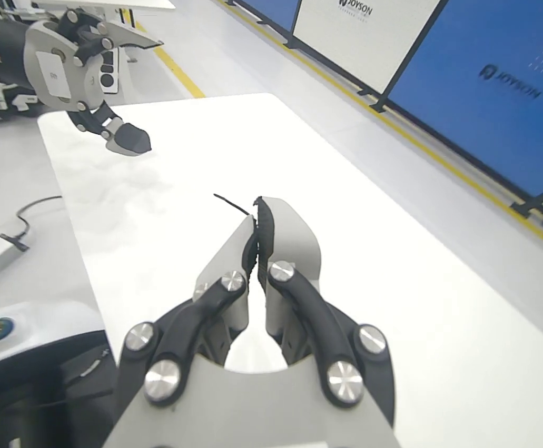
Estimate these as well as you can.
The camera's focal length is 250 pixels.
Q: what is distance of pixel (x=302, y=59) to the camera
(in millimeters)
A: around 2484 mm
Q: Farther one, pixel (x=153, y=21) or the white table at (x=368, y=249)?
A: pixel (x=153, y=21)
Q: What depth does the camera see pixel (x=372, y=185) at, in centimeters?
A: around 56.1 cm
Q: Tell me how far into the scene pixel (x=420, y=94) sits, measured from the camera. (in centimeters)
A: around 197.3 cm
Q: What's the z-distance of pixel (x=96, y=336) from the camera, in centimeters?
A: around 55.6 cm
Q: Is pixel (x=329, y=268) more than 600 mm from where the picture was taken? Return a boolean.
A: false
